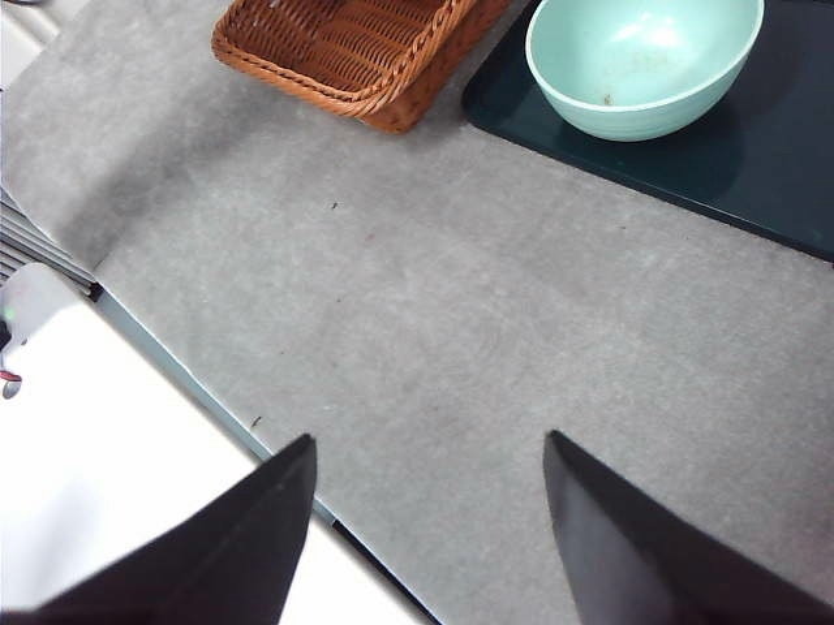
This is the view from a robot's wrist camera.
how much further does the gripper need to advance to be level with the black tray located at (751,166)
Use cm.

22.2 cm from the fingertips.

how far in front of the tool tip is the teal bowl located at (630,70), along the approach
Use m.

Looks like 0.294 m.

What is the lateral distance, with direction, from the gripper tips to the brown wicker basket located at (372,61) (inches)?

Probably 1.7 in left.

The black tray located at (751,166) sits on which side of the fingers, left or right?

Looks like right.

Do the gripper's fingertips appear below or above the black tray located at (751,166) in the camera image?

The gripper's fingertips appear below the black tray located at (751,166) in the camera image.

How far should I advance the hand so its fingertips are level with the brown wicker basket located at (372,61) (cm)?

Looks like 38.8 cm.

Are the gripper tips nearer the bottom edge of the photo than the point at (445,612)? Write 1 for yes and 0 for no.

0.

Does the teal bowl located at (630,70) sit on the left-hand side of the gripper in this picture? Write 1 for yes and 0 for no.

0

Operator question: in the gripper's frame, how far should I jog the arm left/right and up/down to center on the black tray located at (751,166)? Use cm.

Go 17.5 cm right and 3.0 cm up.

